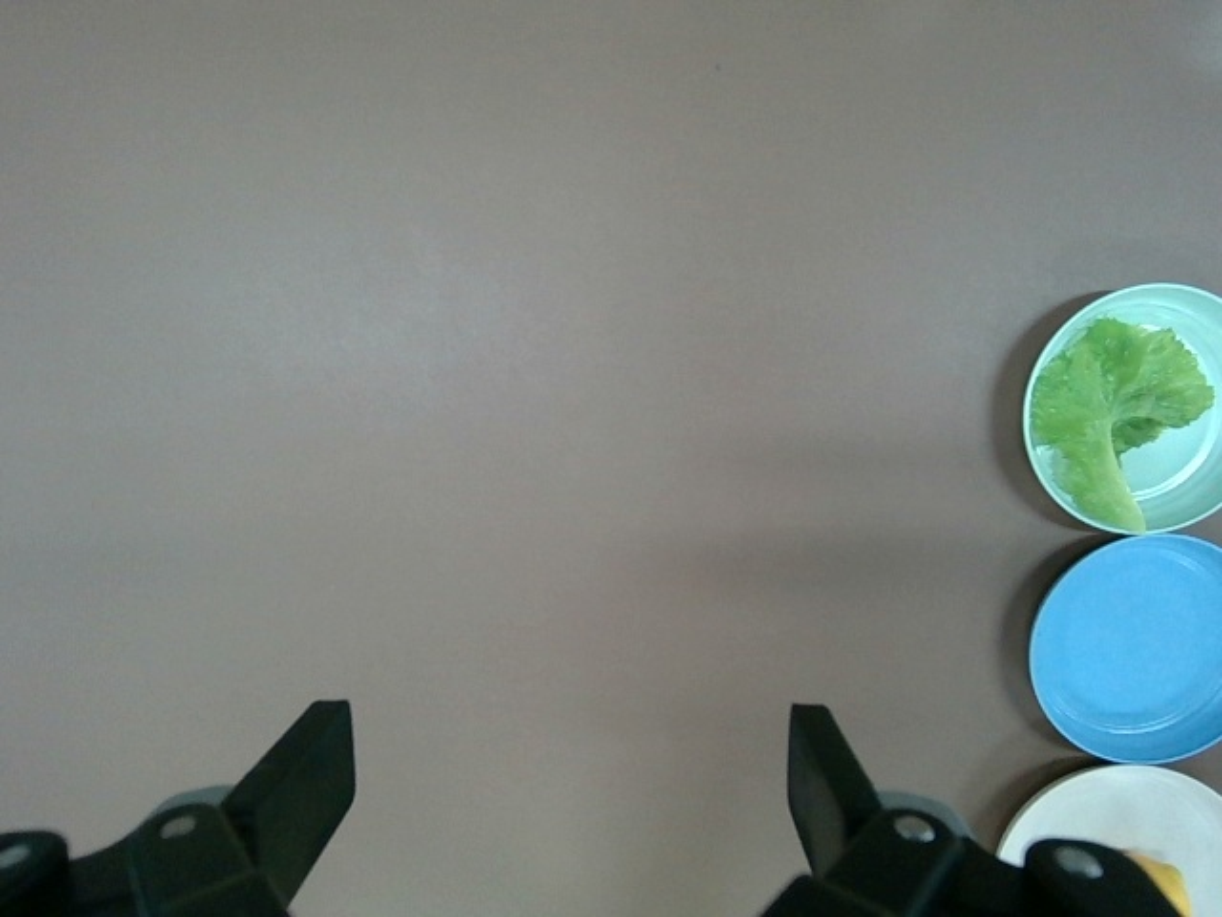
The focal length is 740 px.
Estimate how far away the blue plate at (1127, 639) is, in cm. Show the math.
Physical span ≈ 19.1 cm
Edges: (1125, 539), (1125, 761)
Span in pixels = 761 - 539 = 222 px
Distance from the camera = focal length · physical span / span in pixels = 740 · 19.1 / 222 = 63.7 cm
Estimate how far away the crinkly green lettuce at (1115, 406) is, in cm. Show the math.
Physical span ≈ 15.0 cm
Edges: (1067, 496), (1159, 328)
Span in pixels = √((1159 - 1067)² + (496 - 328)²) = 192 px
Distance from the camera = focal length · physical span / span in pixels = 740 · 15.0 / 192 = 57.8 cm
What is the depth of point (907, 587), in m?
0.629
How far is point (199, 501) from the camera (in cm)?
63.0
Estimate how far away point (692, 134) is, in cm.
58.7
